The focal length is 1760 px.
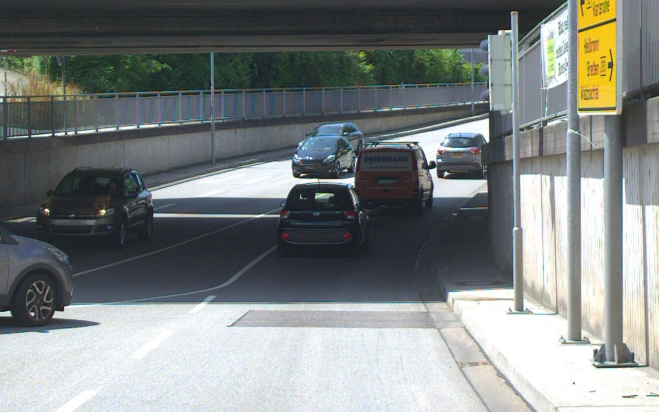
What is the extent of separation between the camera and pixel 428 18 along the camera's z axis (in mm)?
40329

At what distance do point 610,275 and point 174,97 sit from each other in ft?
167

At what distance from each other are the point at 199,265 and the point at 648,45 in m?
18.4

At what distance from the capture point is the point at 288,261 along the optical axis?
3416 cm

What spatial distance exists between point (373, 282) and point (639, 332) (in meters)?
13.5

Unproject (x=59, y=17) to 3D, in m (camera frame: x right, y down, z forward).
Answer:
(-5.96, -4.13, 39.17)

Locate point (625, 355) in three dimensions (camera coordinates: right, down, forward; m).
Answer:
(2.47, 1.24, 14.64)

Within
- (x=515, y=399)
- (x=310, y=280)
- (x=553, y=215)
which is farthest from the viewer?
(x=310, y=280)

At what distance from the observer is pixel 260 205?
52154mm

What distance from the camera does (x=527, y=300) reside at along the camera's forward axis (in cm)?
2324

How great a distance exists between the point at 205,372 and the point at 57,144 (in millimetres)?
39420

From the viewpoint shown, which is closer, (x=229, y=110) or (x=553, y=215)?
(x=553, y=215)

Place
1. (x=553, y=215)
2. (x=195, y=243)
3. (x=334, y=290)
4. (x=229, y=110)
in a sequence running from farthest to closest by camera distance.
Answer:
(x=229, y=110), (x=195, y=243), (x=334, y=290), (x=553, y=215)

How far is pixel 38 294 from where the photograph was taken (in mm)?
20484

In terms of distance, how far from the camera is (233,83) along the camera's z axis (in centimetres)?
8018

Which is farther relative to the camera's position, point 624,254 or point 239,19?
point 239,19

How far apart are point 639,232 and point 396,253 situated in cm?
2096

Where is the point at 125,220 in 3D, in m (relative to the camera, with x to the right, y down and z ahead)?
(-4.31, 0.31, 37.23)

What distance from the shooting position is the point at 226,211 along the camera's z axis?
50.0 metres

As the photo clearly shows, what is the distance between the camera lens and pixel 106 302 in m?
24.5

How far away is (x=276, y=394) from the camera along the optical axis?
1430 centimetres

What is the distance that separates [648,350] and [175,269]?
16890mm
